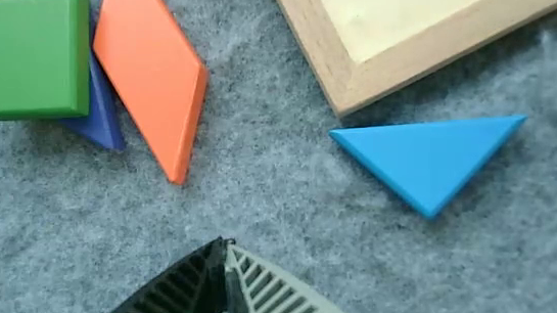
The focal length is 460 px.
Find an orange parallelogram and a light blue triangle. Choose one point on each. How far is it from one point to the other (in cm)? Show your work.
Orange parallelogram: at (149, 74), depth ≈ 12.9 cm
Light blue triangle: at (430, 150), depth ≈ 11.3 cm
Difference across the image ≈ 7.6 cm
Depth difference = 12.9 - 11.3 = 1.6 cm
Straight-line distance = √(difference across the image² + depth difference²) = √(7.6² + 1.6²) = 7.8 cm
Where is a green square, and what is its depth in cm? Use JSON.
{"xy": [25, 54], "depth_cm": 12.8}
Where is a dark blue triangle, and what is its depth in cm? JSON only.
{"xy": [95, 114], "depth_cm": 13.2}
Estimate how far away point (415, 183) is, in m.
0.113
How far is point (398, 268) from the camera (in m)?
0.121
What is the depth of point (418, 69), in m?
0.117
